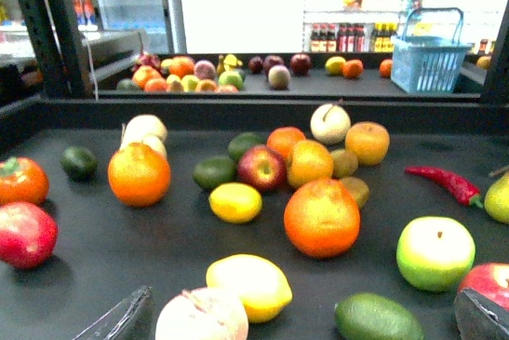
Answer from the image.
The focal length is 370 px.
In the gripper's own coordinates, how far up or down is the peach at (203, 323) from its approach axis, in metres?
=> Move 0.159 m down.
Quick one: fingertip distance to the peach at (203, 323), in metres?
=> approx 0.225 m
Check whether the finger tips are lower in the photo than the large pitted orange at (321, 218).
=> Yes.
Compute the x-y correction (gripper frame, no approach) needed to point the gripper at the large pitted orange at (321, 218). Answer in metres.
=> It's 0.052 m right and 0.159 m down.
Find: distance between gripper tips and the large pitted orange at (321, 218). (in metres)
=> It's 0.361 m.
